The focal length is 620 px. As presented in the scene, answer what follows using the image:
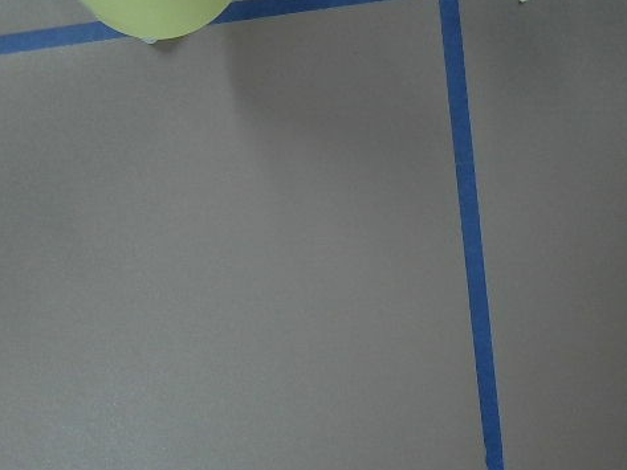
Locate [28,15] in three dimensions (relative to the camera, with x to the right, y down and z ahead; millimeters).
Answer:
(-153, -118, 334)

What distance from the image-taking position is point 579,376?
33.5 cm

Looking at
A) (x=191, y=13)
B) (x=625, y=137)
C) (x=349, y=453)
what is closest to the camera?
(x=191, y=13)

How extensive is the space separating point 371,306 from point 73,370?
0.567 ft

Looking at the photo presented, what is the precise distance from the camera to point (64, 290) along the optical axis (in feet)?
1.135

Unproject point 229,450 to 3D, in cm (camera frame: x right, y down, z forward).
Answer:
(-4.8, 12.3, 34.9)

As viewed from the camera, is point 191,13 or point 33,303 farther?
point 33,303

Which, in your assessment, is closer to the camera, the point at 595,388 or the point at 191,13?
the point at 191,13

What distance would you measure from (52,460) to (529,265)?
0.958 ft

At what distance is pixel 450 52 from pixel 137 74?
0.546 ft

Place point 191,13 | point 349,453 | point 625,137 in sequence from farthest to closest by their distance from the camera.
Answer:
point 349,453
point 625,137
point 191,13

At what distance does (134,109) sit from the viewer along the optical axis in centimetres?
33.6

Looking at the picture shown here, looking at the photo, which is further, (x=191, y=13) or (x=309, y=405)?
(x=309, y=405)

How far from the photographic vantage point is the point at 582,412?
13.27 inches

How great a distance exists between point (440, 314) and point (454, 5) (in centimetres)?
16.3

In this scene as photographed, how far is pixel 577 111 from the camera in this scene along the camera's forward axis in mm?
324

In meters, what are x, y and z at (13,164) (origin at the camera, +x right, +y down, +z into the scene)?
(-0.165, -0.039, 0.341)

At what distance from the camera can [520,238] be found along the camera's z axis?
331 millimetres

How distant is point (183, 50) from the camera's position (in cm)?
33.2

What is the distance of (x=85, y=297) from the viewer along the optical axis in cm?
34.6

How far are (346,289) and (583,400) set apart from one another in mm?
144

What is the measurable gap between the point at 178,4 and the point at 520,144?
0.191m

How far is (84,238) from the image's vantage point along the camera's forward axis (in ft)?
1.125
